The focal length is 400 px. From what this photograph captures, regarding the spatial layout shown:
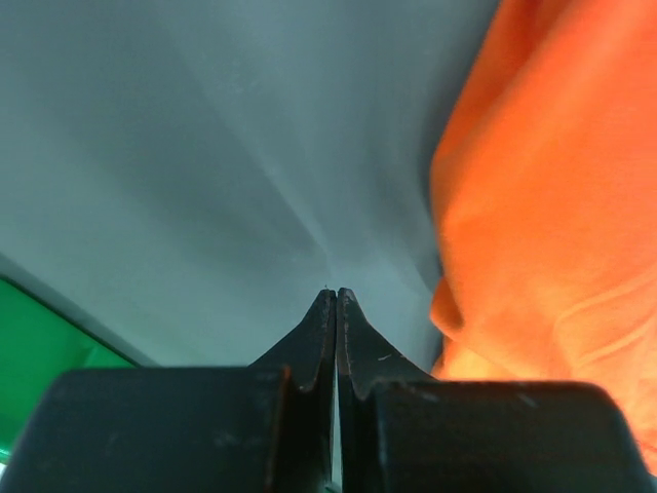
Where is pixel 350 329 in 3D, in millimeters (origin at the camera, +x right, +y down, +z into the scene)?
(4, 21, 103)

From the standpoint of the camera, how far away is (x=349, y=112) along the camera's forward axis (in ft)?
0.381

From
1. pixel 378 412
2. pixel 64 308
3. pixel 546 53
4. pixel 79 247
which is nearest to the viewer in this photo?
pixel 378 412

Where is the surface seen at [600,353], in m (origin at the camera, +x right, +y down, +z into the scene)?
(0.122, 0.049, 0.182)

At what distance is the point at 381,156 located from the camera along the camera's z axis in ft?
0.412

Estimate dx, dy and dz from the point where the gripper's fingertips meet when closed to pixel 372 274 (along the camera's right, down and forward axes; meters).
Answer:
(0.015, -0.008, 0.013)

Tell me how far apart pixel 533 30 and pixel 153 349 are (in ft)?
0.675

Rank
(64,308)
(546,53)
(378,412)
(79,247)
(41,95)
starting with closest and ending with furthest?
(378,412) < (546,53) < (41,95) < (79,247) < (64,308)

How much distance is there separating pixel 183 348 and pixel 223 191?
104mm

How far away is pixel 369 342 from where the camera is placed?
9.3cm

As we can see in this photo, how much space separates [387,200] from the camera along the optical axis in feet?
0.451

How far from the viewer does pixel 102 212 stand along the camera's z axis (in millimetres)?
143

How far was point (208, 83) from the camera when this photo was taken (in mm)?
111

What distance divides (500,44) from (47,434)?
11.4cm

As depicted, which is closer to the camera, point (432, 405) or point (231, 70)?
point (432, 405)

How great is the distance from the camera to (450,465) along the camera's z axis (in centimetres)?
2.9

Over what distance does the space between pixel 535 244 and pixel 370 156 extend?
0.066 meters

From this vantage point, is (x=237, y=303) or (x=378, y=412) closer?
(x=378, y=412)

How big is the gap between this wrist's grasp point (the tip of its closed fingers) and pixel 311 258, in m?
0.019

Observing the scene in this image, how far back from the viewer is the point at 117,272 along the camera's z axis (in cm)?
16.5

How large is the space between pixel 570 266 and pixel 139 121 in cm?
15.5

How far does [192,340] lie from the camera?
0.197 m

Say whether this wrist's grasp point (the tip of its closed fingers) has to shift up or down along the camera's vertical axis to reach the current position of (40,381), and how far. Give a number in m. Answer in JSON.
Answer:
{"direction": "down", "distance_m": 0.035}

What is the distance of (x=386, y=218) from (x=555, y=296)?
0.075 meters

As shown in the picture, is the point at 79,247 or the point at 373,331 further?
the point at 79,247

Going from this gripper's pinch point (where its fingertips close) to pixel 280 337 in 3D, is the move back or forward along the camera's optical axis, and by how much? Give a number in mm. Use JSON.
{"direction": "forward", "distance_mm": 45}

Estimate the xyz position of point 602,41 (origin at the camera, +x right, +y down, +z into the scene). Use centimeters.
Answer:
(5.9, -4.6, 8.8)
